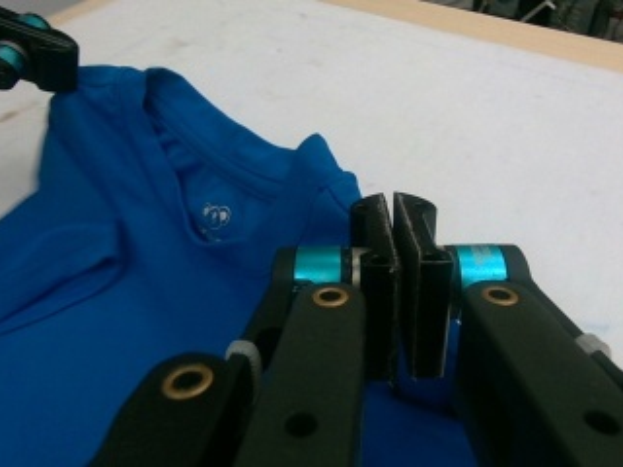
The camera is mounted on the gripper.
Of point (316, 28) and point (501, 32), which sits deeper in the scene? Point (316, 28)
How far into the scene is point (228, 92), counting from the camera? 13.5 in
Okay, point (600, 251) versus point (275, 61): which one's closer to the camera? Point (600, 251)
